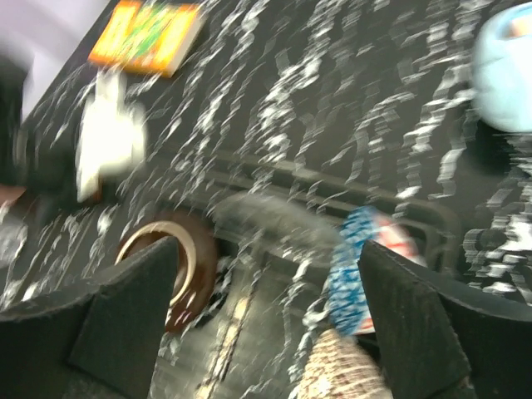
[request] I need to line up with the glossy brown bowl at <198, 253>. How far sideways?
[reply] Just about 0.085 m left.
[request] After going 0.3 m forward, am I still short of the glossy brown bowl at <198, 253>?
[reply] No.
